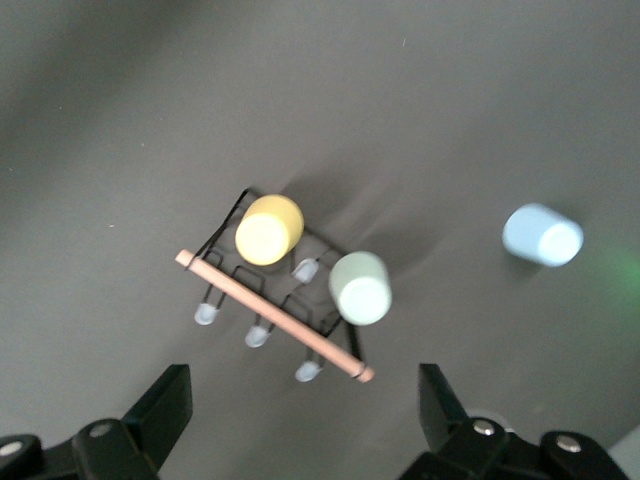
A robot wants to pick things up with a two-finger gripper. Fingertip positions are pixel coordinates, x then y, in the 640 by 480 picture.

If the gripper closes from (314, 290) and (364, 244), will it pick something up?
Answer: No

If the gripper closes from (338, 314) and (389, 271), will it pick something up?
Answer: Yes

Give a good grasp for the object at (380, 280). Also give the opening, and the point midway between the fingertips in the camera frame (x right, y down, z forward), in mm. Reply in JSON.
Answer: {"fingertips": [[328, 302], [394, 277]], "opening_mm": 82, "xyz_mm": [46, 57, 456]}

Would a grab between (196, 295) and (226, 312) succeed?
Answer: Yes

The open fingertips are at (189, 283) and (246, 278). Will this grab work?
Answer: No

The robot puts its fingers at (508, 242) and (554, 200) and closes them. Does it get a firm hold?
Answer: No

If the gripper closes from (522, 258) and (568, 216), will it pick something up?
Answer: Yes

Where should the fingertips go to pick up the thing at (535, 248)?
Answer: [[531, 265], [560, 209]]

